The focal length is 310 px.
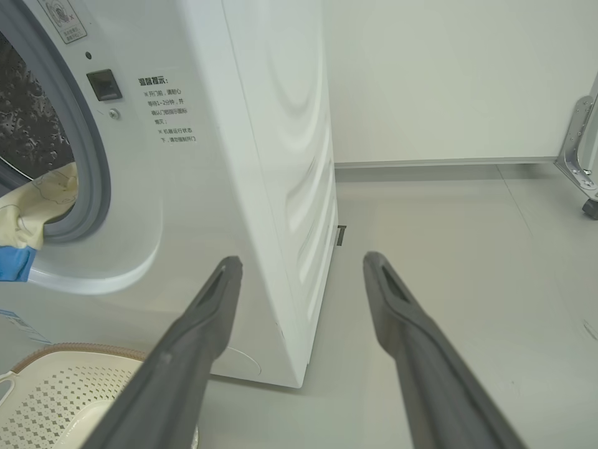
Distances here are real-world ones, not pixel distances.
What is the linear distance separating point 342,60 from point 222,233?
25.17 inches

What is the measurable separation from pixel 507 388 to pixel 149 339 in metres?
0.54

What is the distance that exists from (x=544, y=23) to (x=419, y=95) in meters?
0.29

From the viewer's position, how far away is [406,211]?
2.619 feet

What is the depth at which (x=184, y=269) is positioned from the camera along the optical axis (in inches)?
12.91

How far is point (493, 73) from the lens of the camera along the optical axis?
2.321 ft

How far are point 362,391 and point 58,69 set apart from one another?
1.719ft

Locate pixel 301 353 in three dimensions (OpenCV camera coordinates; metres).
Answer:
(0.003, 0.186, 0.443)

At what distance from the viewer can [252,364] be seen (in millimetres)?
437

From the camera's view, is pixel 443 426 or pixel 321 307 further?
pixel 321 307

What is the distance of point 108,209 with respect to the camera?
325mm

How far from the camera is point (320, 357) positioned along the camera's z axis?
1.708 feet

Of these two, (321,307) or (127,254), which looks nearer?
(127,254)

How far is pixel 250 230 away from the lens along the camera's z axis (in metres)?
0.27

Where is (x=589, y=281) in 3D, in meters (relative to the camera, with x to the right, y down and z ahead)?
(0.550, 0.108, 0.560)

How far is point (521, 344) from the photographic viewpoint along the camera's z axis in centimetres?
49.0

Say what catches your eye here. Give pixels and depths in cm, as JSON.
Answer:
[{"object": "washing machine", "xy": [254, 156], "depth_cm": 26.8}]

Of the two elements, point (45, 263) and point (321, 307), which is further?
point (321, 307)
